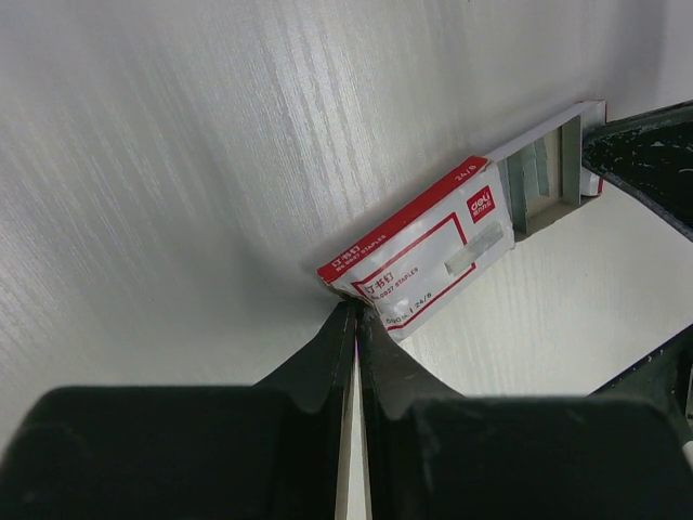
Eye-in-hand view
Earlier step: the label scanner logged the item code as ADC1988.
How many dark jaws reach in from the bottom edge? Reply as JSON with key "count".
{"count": 2}
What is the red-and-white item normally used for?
It is used to store and carry staples.
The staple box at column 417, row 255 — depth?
14 cm
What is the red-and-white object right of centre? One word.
Box
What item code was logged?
The logged item code was ADC1988.
